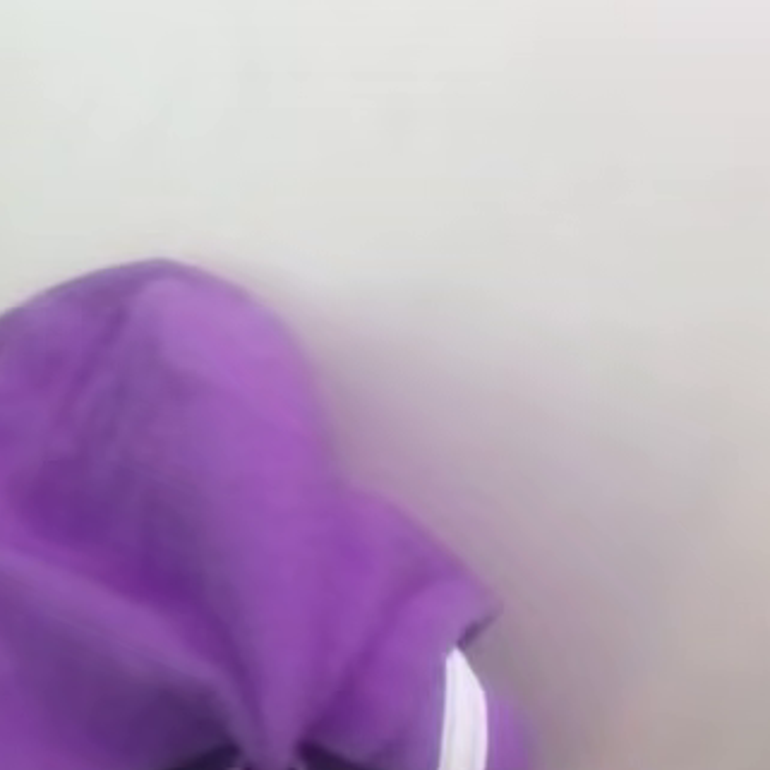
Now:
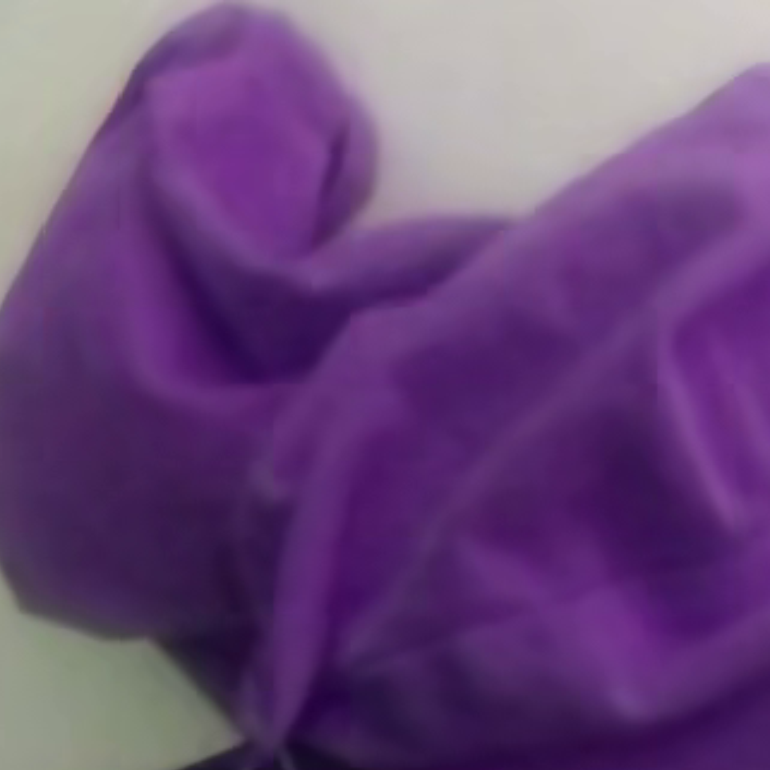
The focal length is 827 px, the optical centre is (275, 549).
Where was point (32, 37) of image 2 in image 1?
out of view
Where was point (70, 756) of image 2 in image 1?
out of view
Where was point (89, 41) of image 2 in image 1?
out of view
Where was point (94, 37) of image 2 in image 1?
out of view
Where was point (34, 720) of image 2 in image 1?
out of view
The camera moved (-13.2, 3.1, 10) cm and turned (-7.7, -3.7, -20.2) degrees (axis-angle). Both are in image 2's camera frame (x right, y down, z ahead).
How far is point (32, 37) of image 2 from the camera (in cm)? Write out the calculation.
Same point in image 1: out of view, so can't triangulate
Depth by eye ≈ 36.9 cm
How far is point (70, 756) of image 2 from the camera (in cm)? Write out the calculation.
Same point in image 1: out of view, so can't triangulate
Depth by eye ≈ 28.6 cm
